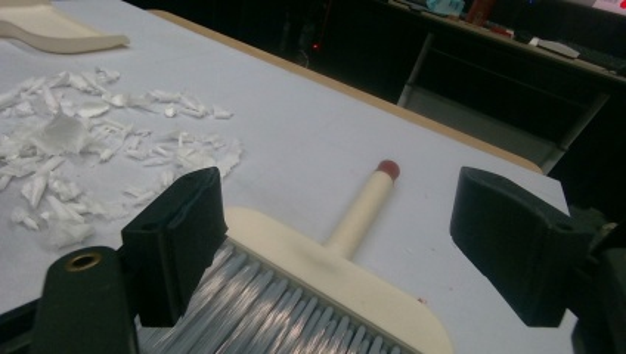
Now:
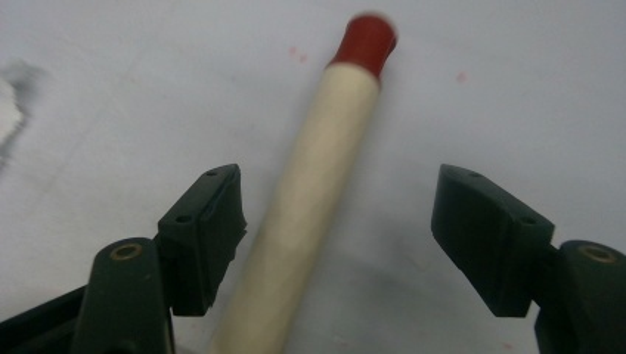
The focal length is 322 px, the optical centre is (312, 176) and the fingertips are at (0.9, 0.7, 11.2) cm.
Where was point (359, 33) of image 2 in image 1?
[385, 163]
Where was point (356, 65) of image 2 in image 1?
[384, 172]
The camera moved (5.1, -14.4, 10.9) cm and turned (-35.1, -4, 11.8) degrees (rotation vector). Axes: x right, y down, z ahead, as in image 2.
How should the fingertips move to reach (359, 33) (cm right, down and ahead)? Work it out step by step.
Match in image 1: (385, 163)
Lens distortion: small
Without the rotation = (385, 163) rotated by (35.1, 4, -11.8) degrees = (403, -97)
Parallax in y = -97 - 33 = -130 px
Pixels from centre = -97 - 176 = -273 px
Depth = (focal length · move down - pixels from centre · move ahead) / parallax = (322 · (-14.4) - (-273) · 10.9) / (-130) = (-4636.8 - (-2975.7)) / (-130) = -1661.1 / (-130) = 12.8 cm
Right of the camera = (x - centre x) · depth / focal length = (359 - 312) · 12.8 / 322 = 1.9 cm
Down from the camera = (y - centre y) · depth / focal length = (33 - 176) · 12.8 / 322 = -5.7 cm
From the fingertips = (right, down, depth) - fingertips = (1.9, -5.7, 12.8) - (0.9, 0.7, 11.2) = (1.0, -6.4, 1.6) cm
Is that point where the fingertips would close? no
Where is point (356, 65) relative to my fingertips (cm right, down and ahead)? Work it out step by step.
Match in image 1: (384, 172)
Lens distortion: small
Without the rotation = (384, 172) rotated by (35.1, 4, -11.8) degrees = (403, -82)
Parallax in y = -82 - 65 = -147 px
Pixels from centre = -82 - 176 = -258 px
Depth = (focal length · move down - pixels from centre · move ahead) / parallax = (322 · (-14.4) - (-258) · 10.9) / (-147) = (-4636.8 - (-2812.2)) / (-147) = -1824.6 / (-147) = 12.4 cm
Right of the camera = (x - centre x) · depth / focal length = (356 - 312) · 12.4 / 322 = 1.7 cm
Down from the camera = (y - centre y) · depth / focal length = (65 - 176) · 12.4 / 322 = -4.3 cm
From the fingertips = (right, down, depth) - fingertips = (1.7, -4.3, 12.4) - (0.9, 0.7, 11.2) = (0.8, -5.0, 1.2) cm
Is that point where the fingertips would close? no
